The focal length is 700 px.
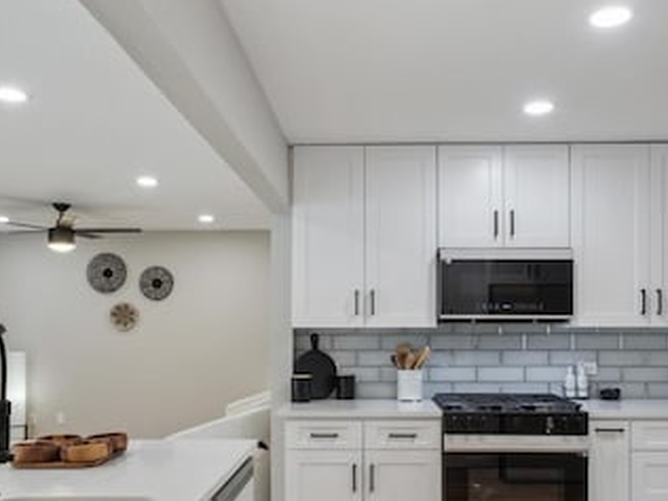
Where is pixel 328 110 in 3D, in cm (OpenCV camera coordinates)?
(-2, -67, 352)

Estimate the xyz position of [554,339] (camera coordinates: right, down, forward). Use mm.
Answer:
(1341, 544, 4211)

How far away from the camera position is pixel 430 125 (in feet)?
12.4

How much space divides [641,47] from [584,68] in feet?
0.83

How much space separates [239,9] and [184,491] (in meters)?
1.57

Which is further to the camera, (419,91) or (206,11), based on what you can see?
(419,91)

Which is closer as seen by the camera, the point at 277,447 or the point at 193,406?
the point at 277,447

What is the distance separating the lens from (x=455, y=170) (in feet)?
13.4

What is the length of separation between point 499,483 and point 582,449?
46cm

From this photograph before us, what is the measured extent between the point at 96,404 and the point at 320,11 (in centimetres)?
632

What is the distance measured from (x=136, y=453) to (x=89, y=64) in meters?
1.56

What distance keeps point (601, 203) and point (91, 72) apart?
2741mm

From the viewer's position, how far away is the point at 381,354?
168 inches

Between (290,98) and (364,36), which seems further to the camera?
(290,98)

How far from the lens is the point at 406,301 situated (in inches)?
158

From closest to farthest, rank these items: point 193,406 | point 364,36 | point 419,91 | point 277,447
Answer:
point 364,36
point 419,91
point 277,447
point 193,406

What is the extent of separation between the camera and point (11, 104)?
3.40 m

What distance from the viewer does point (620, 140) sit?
4023 millimetres

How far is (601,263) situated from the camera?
3970 mm

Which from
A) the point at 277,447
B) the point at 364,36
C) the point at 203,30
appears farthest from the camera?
the point at 277,447

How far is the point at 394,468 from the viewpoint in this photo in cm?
363

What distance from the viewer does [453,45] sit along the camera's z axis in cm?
275

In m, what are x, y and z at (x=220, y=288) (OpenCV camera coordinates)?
(-1.24, 0.44, 7.75)
